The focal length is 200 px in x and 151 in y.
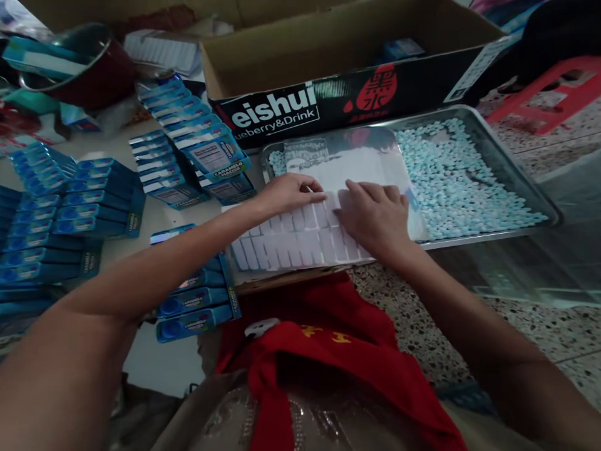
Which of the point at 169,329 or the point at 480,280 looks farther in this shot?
the point at 480,280

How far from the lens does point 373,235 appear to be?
0.904 feet

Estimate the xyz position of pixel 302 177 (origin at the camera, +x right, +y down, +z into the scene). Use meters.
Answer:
(0.003, -0.096, 0.307)

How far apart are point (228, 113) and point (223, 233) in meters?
0.337

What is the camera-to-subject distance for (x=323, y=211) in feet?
1.138

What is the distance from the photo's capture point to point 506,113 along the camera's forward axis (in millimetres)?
1434

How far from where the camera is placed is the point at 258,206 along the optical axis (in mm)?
252

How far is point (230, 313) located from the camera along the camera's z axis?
32.0cm

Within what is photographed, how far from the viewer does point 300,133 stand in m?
0.475

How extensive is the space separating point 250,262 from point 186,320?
14.2 centimetres

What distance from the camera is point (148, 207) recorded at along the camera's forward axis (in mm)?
477

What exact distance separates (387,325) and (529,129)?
1.955 metres

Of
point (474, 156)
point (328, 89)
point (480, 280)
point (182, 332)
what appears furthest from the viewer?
point (480, 280)

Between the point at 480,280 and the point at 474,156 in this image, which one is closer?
the point at 474,156

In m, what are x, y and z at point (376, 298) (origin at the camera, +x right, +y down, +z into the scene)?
(0.375, 0.475, 0.993)

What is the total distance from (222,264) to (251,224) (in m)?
0.174

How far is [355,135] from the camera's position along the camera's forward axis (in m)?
0.477

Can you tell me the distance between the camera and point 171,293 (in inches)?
11.50

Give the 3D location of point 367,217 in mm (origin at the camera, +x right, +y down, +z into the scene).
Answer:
(91, -14, 275)

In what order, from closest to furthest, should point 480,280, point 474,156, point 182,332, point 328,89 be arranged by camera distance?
point 182,332 < point 328,89 < point 474,156 < point 480,280

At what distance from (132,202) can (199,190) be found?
6.87 inches

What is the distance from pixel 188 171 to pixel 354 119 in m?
0.390

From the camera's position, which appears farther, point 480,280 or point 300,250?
point 480,280
